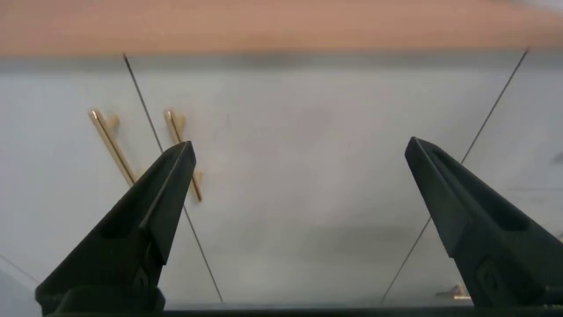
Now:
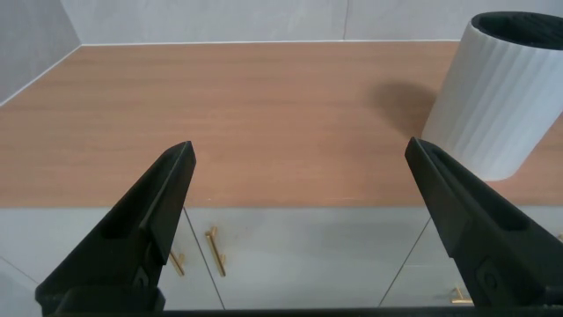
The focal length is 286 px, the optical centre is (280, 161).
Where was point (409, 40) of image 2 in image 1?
out of view
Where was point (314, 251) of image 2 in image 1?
[323, 155]
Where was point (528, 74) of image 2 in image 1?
out of view
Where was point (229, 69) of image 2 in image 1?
out of view
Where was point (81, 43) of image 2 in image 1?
out of view
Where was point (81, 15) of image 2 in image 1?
out of view
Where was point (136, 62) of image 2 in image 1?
out of view
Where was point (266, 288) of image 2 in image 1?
[256, 236]
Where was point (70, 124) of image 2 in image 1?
out of view
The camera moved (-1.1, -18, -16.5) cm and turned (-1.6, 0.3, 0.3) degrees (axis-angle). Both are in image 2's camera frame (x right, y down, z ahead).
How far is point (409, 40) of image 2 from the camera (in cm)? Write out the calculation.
Match in image 1: out of view, so can't triangulate
Depth by eye ≈ 81.9 cm
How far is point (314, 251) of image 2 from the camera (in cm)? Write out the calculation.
Match in image 1: (323, 155)
Lens distortion: small
Without the rotation = (323, 155) rotated by (1.6, -0.3, -0.3) degrees = (321, 147)
Shift in y = 147 - 251 = -104 px
Pixels from centre = 147 - 161 = -14 px
Depth = (focal length * move down - pixels from centre * move ahead) / shift = (286 * (-18) - (-14) * (-16.5)) / (-104) = (-5148 - 231) / (-104) = -5379 / (-104) = 51.7 cm
